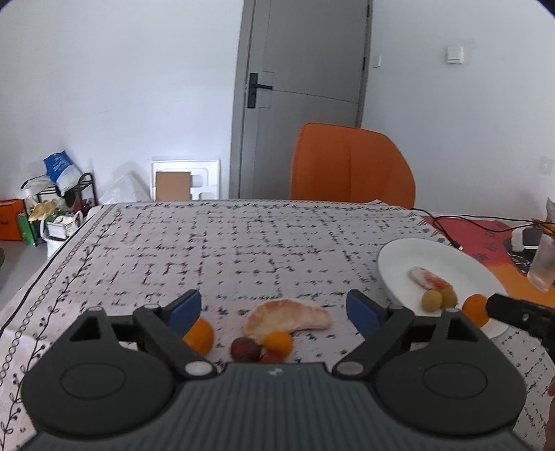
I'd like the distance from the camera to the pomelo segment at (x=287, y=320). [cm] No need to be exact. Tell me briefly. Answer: About 23 cm.
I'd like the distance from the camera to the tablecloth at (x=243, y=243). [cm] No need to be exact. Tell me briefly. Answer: About 36 cm.
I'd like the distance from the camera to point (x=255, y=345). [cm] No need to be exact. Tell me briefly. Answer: About 20 cm.
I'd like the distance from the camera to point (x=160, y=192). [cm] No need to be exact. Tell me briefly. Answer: About 156 cm.
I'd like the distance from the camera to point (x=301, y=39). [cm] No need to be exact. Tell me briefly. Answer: About 130 cm.
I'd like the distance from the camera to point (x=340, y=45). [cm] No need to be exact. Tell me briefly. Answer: About 135 cm.
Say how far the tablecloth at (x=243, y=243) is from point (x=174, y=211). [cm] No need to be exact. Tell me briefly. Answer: That's roughly 17 cm.
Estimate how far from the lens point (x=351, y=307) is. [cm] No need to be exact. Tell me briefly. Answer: I'd estimate 13 cm.
